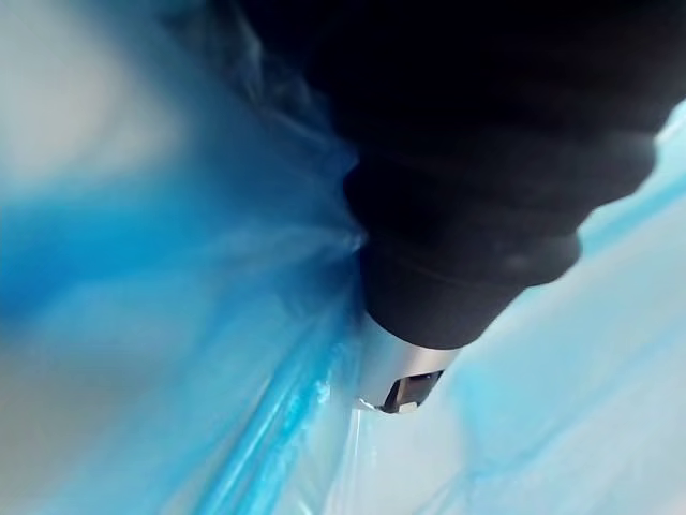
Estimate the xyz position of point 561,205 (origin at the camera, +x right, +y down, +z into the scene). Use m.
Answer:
(0.093, -0.028, 0.144)

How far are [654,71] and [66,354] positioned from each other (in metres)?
0.315

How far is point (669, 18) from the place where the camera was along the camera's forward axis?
0.104m

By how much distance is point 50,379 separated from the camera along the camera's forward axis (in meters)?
0.194

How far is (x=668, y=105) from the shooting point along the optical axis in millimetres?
132

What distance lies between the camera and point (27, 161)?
17.6 centimetres

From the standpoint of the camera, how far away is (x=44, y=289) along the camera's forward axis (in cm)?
18.7

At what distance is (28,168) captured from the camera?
17.7 cm

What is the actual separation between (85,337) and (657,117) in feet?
1.034

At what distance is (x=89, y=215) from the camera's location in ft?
0.634

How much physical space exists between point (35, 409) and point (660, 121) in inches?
14.10

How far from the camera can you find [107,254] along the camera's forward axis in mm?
199

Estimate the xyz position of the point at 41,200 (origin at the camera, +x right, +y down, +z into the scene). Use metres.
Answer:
(-0.174, -0.038, 0.181)

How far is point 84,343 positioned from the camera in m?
0.198

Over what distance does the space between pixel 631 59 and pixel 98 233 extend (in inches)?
10.52

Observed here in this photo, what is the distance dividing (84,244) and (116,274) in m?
0.024

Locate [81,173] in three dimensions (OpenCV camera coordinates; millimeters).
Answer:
(-158, -56, 191)
